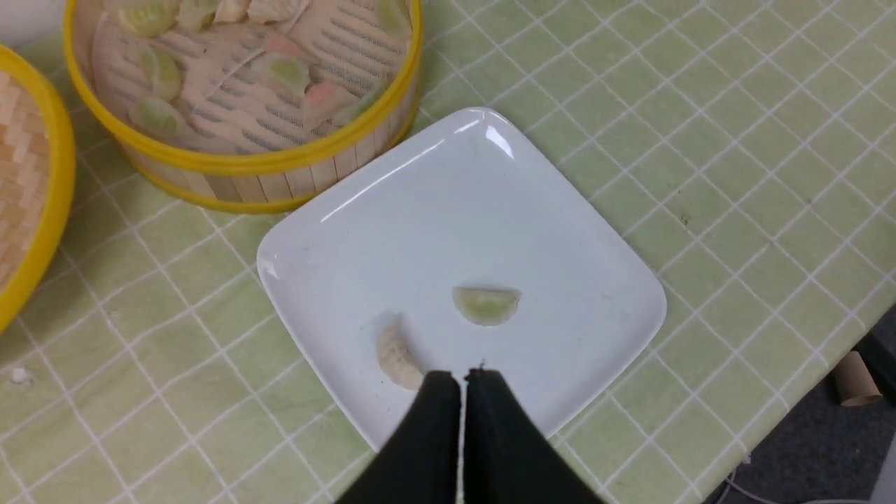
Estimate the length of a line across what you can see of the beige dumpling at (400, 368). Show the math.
True span ≈ 4.5 cm
Opposite edges: (384, 328), (409, 390)
Apparent span = √((409 − 384)² + (390 − 328)²) = 67 px
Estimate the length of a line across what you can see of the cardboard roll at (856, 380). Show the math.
True span ≈ 6.5 cm
Opposite edges: (836, 391), (869, 373)
Apparent span = √((869 − 836)² + (391 − 373)²) = 38 px
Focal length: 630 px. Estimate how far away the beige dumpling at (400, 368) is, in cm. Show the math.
Depth = focal length × true span / apparent span = 630 × 4.5 / 67 = 42.3 cm
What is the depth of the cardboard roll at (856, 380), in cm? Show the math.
Depth = focal length × true span / apparent span = 630 × 6.5 / 38 = 107.8 cm
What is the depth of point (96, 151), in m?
0.491
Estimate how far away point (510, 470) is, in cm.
8.0
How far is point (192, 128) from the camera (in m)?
0.466
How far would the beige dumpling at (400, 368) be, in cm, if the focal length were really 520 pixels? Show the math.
Depth = focal length × true span / apparent span = 520 × 4.5 / 67 = 34.9 cm
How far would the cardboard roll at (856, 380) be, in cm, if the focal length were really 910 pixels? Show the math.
Depth = focal length × true span / apparent span = 910 × 6.5 / 38 = 155.7 cm
